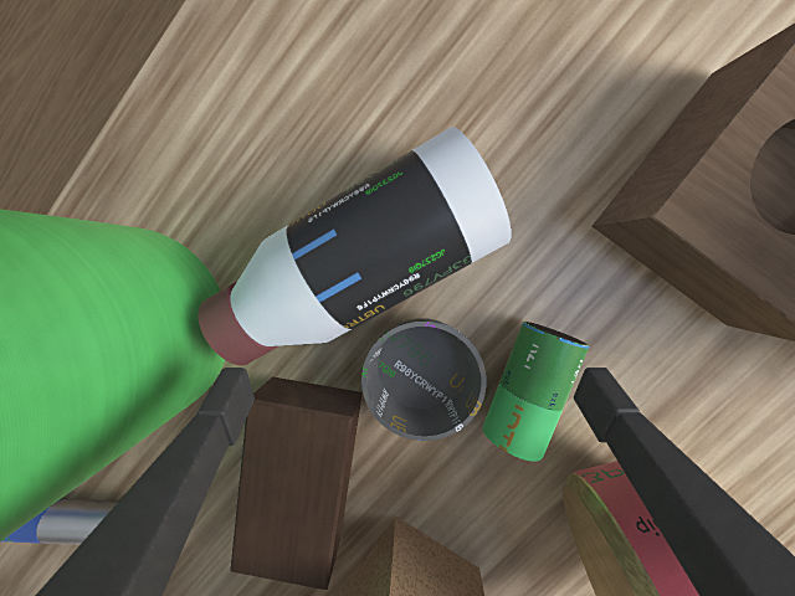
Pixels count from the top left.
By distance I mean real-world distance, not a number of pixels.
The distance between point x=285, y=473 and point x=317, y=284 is 8 centimeters.
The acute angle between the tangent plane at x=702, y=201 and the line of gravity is 90°.
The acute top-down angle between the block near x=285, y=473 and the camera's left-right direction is 81°.
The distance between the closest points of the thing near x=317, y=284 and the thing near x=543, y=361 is 3 centimeters.
